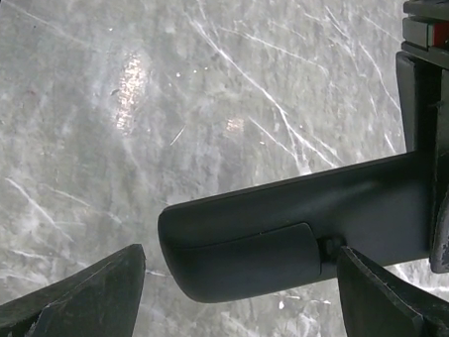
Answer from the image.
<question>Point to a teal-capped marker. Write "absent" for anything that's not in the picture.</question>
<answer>absent</answer>
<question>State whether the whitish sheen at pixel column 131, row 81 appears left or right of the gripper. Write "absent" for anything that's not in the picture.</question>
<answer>left</answer>
